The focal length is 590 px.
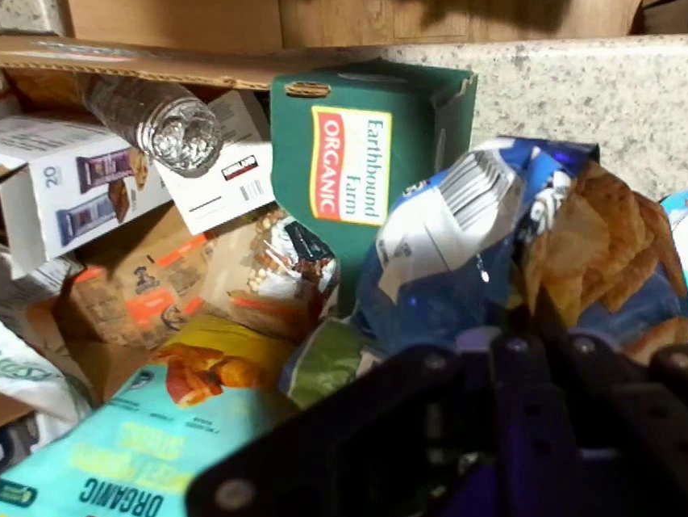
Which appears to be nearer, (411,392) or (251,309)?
(411,392)

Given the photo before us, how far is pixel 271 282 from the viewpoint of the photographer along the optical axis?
743mm

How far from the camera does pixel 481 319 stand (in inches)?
5.90

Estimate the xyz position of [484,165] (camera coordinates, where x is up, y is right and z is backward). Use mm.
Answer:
(28, 42, -173)

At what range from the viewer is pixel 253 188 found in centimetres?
60.4

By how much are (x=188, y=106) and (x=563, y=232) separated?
18.55 inches

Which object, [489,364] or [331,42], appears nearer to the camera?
[489,364]

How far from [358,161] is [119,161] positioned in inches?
13.64

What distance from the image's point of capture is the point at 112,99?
58.7 cm

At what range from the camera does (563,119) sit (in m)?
0.596

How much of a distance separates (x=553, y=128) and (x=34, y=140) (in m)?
0.503

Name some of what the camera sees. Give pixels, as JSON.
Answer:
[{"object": "clear bottle", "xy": [164, 125]}]

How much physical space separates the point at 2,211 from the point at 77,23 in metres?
0.428

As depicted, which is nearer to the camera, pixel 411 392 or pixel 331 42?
pixel 411 392

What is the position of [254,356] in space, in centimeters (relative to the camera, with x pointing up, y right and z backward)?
(-11.4, -10.3, -70.6)

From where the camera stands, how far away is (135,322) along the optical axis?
83.6 centimetres

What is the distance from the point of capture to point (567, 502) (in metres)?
0.073

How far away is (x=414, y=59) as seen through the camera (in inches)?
24.21
